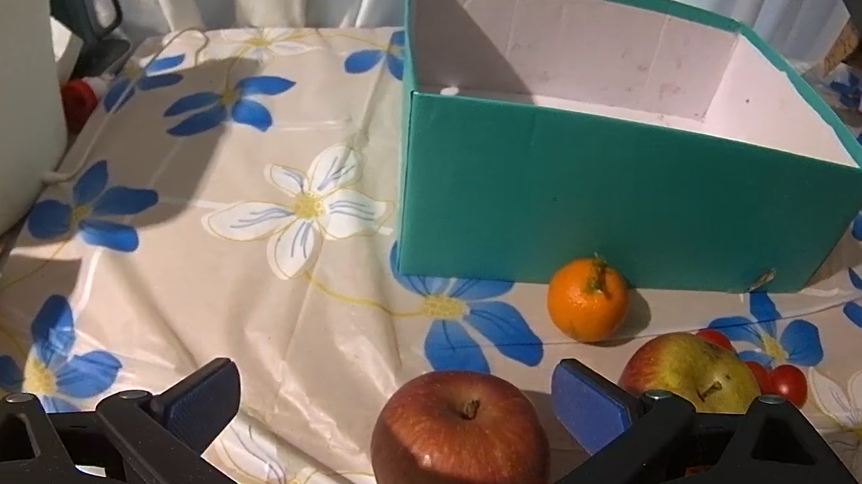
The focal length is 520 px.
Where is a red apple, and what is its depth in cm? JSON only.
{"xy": [462, 437], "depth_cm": 15.8}
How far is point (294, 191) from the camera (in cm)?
31.5
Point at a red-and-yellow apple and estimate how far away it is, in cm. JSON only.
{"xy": [688, 371], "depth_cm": 17.5}
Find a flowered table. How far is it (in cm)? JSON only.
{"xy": [254, 170], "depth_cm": 32.7}
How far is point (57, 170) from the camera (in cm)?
32.5
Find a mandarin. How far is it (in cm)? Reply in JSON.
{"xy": [587, 298], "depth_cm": 22.8}
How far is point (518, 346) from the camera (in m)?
0.246
